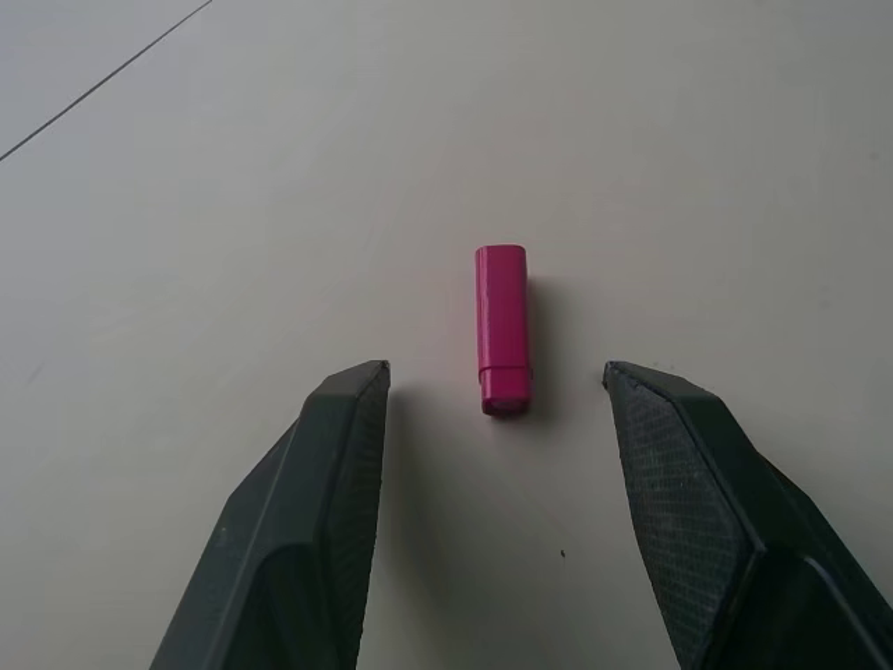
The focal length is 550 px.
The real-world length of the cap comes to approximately 3.2 cm.
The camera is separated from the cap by 9.8 cm.
